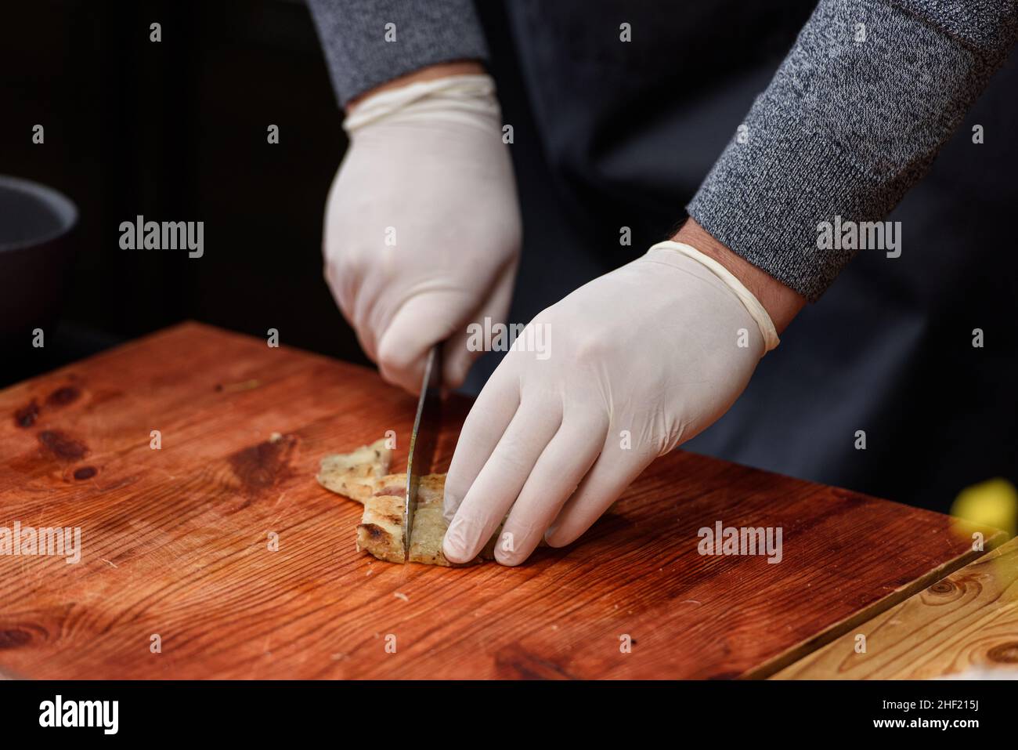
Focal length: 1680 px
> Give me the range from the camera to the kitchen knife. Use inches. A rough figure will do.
about 31in
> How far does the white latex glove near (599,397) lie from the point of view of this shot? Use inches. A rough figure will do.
about 29in
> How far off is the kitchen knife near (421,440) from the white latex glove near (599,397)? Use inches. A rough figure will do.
about 4in
